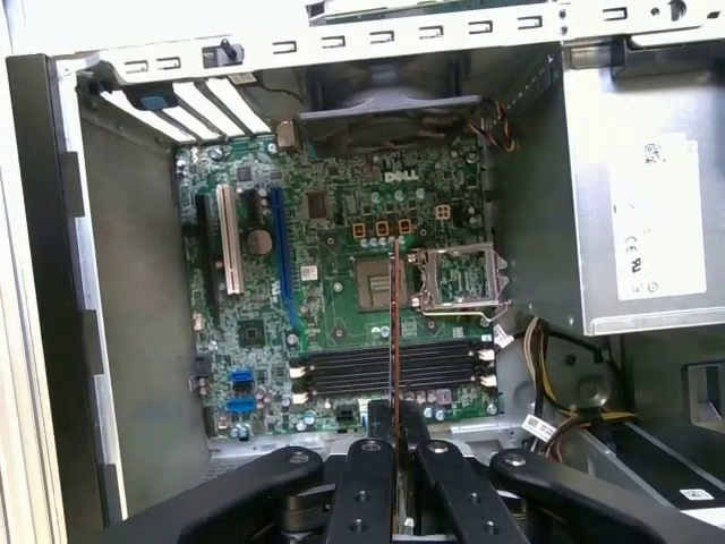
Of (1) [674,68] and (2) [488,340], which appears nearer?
(1) [674,68]

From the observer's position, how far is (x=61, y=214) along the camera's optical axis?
0.683 feet

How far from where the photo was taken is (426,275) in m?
0.355

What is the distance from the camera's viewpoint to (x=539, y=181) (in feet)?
0.844

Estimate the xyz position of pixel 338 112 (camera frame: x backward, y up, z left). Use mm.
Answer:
(-217, 80, 12)

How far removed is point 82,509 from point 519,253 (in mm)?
291

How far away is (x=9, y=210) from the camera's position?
379 millimetres

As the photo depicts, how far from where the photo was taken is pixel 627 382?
0.365m

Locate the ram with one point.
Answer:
[395,329]

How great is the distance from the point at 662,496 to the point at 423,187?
0.250m

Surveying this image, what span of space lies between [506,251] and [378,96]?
0.170 metres

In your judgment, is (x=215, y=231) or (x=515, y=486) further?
(x=215, y=231)

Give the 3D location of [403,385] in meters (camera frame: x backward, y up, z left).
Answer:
(-0.361, -0.088, -0.033)

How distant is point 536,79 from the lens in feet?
0.793

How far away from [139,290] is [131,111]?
11.6cm

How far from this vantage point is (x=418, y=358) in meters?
0.360

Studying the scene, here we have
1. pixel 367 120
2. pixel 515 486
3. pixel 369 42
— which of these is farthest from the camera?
pixel 367 120

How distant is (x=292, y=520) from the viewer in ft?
0.331
